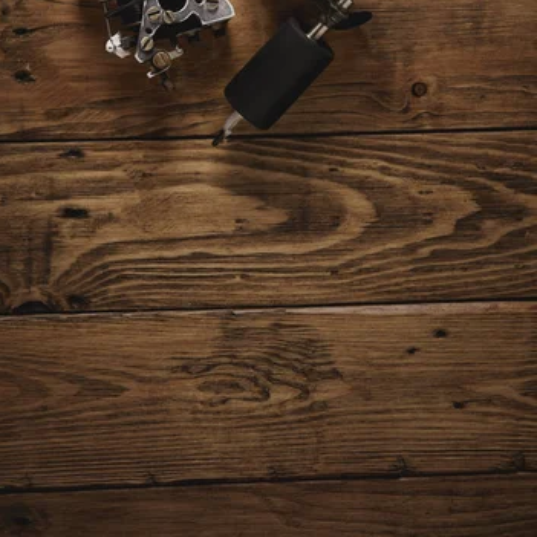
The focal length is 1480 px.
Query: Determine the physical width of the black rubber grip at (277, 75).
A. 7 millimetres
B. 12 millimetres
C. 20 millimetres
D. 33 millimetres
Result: D.
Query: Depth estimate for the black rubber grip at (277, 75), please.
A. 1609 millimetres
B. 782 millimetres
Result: B.
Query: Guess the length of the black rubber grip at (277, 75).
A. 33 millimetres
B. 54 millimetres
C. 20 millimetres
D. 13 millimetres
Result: B.
